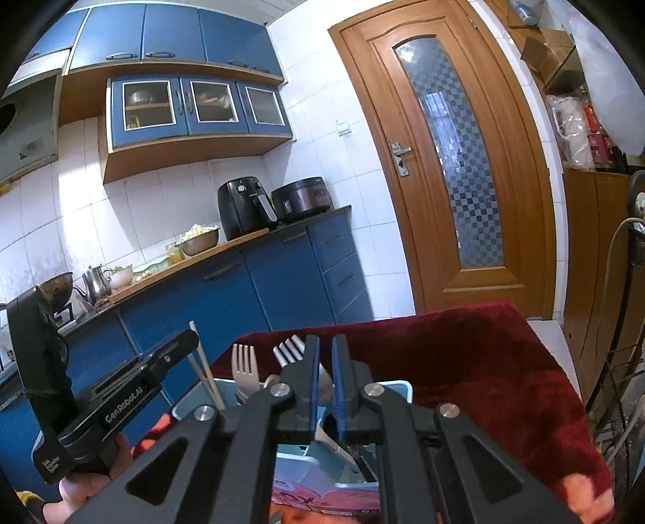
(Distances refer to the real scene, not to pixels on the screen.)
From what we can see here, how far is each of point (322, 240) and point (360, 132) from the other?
2.135ft

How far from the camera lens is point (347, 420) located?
67mm

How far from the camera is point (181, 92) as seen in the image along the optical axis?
0.75m

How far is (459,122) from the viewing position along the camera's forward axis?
879mm

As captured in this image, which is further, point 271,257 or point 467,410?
point 271,257

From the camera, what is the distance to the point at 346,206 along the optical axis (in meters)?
1.36

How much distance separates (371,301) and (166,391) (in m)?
1.29

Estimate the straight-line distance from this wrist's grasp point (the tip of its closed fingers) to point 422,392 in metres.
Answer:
0.19

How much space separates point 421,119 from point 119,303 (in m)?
1.41

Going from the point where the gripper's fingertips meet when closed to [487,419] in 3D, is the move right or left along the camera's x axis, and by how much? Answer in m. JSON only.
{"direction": "right", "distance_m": 0.159}

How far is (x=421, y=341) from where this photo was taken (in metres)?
0.34

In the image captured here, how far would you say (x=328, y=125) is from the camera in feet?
4.07

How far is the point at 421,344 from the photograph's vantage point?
1.089ft

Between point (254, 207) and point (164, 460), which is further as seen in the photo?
point (254, 207)

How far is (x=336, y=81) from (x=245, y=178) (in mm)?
795

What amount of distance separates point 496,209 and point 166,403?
154.2 cm

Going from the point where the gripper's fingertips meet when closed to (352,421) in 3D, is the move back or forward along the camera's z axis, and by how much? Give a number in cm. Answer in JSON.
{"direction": "back", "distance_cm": 6.2}

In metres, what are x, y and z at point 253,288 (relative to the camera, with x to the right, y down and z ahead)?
(-0.249, 0.032, 0.858)

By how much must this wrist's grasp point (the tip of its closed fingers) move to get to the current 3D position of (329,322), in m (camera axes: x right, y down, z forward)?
(0.030, 0.175, 1.090)

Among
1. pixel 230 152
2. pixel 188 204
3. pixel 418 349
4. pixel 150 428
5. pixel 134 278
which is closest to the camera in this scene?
pixel 418 349

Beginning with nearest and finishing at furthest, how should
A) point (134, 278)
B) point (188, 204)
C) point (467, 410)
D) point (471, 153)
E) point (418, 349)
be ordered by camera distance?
1. point (467, 410)
2. point (418, 349)
3. point (134, 278)
4. point (471, 153)
5. point (188, 204)

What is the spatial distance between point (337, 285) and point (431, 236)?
22.30 inches

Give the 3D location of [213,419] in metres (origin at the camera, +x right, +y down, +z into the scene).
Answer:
(-0.033, 0.042, 0.061)

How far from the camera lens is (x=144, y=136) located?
657mm

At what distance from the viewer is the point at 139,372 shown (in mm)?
109

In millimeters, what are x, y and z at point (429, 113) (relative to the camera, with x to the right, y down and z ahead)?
(523, -824, 935)
